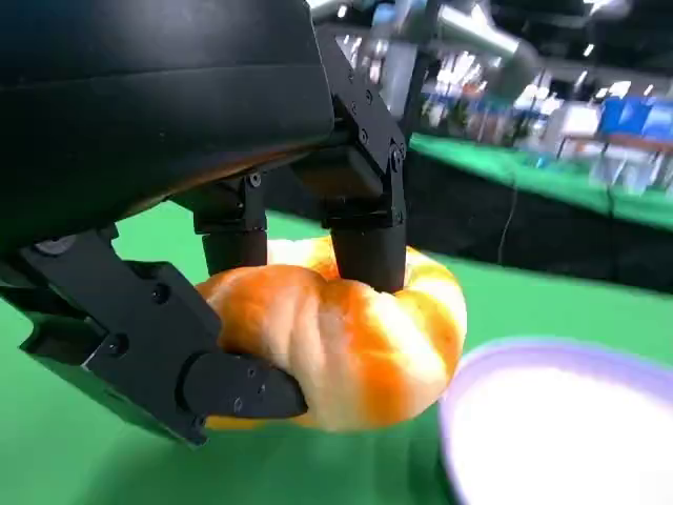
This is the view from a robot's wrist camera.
Estimate how far from the lens the spot at column 501, row 102 is.
Options: 145 cm | 83 cm | 48 cm | 252 cm
145 cm
Estimate depth: the spot at column 242, row 447.
Options: 33 cm | 17 cm
17 cm
If I'm looking through this camera, how far away is the spot at column 429, row 143?
Options: 164 cm | 80 cm
80 cm
Estimate depth: the spot at column 600, row 473.
Options: 9 cm | 5 cm | 18 cm | 2 cm
18 cm
Between the spot at column 429, row 143 and the spot at column 627, row 443, what's the distance?
Options: 34 cm | 67 cm | 258 cm | 131 cm
67 cm
ok so the spot at column 426, row 152 and the spot at column 578, row 120, which one is further away from the camera in this shot
Options: the spot at column 426, row 152 | the spot at column 578, row 120
the spot at column 578, row 120
What's the distance between the spot at column 242, row 447 and the spot at column 501, row 102?
Options: 280 cm | 155 cm
155 cm
Measure how far the spot at column 600, row 473 and the spot at column 578, row 120 are from each other.
Options: 424 cm | 197 cm | 92 cm
197 cm
